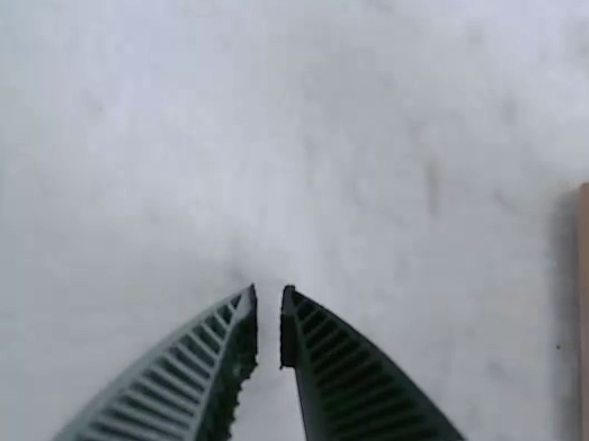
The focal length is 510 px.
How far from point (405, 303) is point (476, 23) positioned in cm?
7.3

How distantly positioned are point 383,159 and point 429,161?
0.012m

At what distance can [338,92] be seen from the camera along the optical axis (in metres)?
0.129

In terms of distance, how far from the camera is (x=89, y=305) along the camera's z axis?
0.131 m

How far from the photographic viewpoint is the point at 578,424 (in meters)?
0.134

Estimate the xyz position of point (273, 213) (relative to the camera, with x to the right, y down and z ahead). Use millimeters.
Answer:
(-5, -2, 130)

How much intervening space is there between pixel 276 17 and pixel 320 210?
50 millimetres

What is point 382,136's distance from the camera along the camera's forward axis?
0.424 ft

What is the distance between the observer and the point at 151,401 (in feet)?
0.293

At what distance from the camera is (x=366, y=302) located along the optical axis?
5.17 inches

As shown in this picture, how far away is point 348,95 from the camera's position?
129mm

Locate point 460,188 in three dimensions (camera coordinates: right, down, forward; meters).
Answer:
(0.042, -0.008, 0.130)

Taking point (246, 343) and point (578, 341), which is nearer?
point (246, 343)

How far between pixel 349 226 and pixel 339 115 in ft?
0.093

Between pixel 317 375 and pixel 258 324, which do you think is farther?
pixel 258 324

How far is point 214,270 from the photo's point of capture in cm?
13.1

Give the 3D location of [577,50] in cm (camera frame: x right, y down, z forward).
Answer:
(7.1, -4.3, 12.9)

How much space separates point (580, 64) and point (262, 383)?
4.49 inches

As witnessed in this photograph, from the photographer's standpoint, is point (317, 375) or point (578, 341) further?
point (578, 341)

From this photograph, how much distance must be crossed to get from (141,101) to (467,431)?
0.391ft

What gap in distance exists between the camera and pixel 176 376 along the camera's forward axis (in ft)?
0.313
